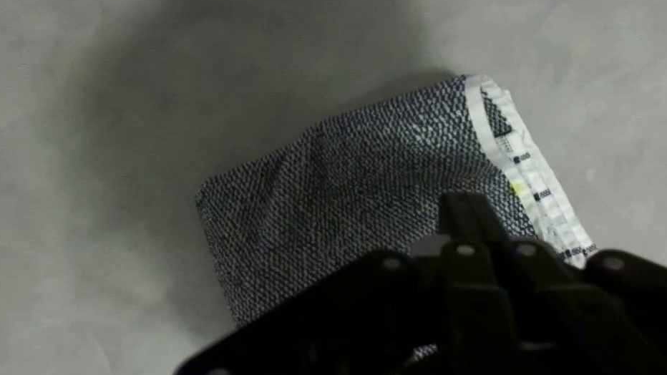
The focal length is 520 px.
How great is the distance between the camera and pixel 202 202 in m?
0.337

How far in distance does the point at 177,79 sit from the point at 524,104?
24.3cm

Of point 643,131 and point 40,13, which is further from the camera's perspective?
point 40,13

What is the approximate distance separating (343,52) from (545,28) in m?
0.142

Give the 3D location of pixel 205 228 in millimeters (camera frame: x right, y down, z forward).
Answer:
(-79, 26, 337)

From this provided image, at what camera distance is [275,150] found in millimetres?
365

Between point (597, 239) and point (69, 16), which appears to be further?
point (69, 16)

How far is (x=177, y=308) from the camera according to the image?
36.0cm

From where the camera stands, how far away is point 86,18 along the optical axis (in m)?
0.392

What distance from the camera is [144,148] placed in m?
0.376

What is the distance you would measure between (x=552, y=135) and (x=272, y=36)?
0.207 meters

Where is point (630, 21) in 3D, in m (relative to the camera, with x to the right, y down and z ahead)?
(0.205, -0.115, 0.346)

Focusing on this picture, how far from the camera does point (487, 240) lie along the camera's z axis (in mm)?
134

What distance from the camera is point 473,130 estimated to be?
1.016ft

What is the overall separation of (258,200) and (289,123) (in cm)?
6.7

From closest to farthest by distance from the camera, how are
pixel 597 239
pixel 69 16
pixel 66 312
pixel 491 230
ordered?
pixel 491 230 → pixel 597 239 → pixel 66 312 → pixel 69 16

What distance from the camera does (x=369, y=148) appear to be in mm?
318

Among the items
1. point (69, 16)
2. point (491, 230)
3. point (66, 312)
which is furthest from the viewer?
point (69, 16)

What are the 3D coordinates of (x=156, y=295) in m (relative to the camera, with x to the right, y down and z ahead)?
(-0.117, 0.072, 0.362)

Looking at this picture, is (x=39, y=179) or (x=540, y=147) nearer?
(x=540, y=147)

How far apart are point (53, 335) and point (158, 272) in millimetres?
76

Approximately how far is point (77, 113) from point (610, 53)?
0.374 m

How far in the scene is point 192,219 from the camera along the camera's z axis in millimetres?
366
